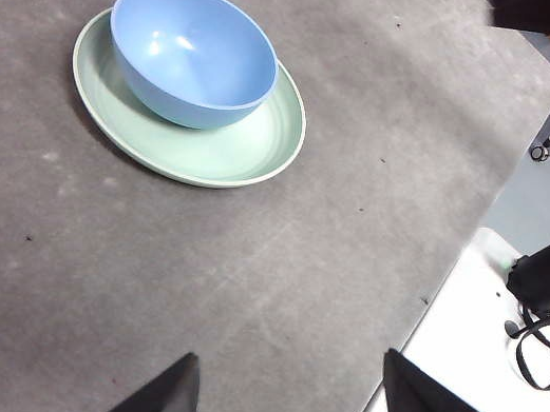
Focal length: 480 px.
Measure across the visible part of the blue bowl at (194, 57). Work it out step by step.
Actual size: about 13.4 cm
Opposite edges: (118, 62), (277, 62)
Size in pixels = 277 - 118 = 159 px
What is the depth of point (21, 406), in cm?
27.3
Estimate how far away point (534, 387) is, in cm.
45.7
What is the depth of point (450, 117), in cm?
61.2
